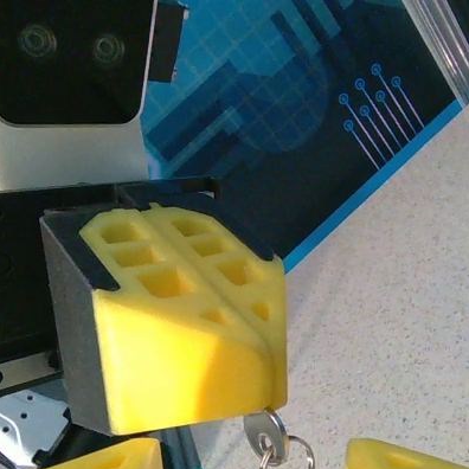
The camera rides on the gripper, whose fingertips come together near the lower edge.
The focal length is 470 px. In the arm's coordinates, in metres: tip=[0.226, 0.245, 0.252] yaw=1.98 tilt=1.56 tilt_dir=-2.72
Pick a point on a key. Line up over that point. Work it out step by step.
Key: at (263, 429)
Going straight down, the gripper lands: below the image
Gap right in the image ~ 0.001 m
Gap up in the image ~ 0.008 m
Image right, in the arm's axes = (cos(yaw), sin(yaw)) = (cos(1.98), sin(1.98)) = (-0.398, 0.917)
Image up, in the arm's axes = (-sin(yaw), cos(yaw)) = (-0.917, -0.398)
Move = gap right * image right + gap up * image up = 0.001 * (-0.398, 0.917) + 0.008 * (-0.917, -0.398) = (-0.008, -0.002) m
Goal = tip + move = (0.226, 0.245) + (-0.008, -0.002) = (0.218, 0.243) m
Distance to move = sqrt((-0.008)**2 + (-0.002)**2) = 0.008 m
Lined up already (within 0.02 m)? 0.008 < 0.02, so yes
